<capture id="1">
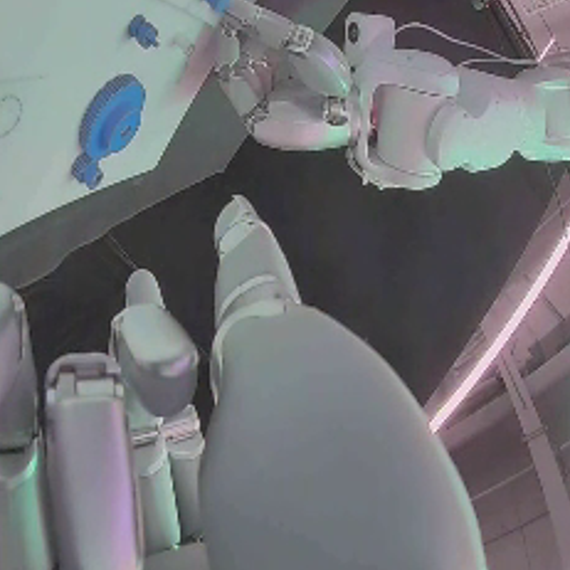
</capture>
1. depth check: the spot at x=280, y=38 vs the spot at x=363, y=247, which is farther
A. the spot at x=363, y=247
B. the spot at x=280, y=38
A
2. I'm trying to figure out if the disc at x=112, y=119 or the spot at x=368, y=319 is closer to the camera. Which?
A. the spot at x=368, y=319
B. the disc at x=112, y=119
B
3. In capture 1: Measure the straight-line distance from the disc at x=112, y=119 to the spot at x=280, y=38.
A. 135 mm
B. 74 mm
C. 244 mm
A
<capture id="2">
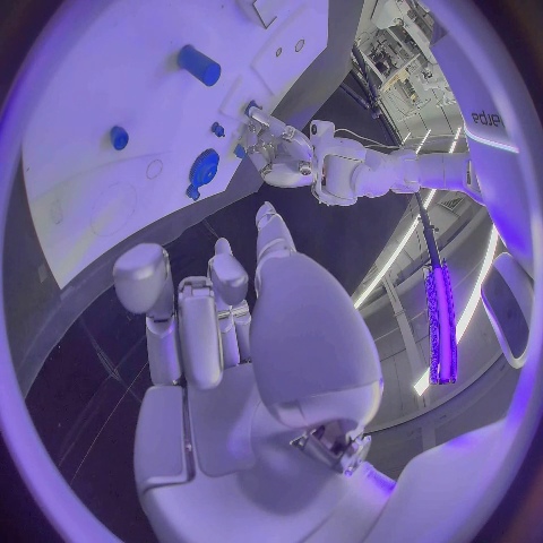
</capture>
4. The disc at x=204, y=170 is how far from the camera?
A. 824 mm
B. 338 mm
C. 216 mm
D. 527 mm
C
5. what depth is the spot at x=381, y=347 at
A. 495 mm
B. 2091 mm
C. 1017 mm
B
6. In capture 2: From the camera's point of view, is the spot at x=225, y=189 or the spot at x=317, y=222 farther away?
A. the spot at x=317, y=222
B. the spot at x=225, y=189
A
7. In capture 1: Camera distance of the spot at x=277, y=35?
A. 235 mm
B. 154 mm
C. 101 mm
A
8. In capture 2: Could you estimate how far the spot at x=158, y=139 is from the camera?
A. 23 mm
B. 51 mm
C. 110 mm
C
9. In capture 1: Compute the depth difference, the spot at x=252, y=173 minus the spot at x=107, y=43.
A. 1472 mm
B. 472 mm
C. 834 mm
C
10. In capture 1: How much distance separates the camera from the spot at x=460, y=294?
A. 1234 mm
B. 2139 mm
A
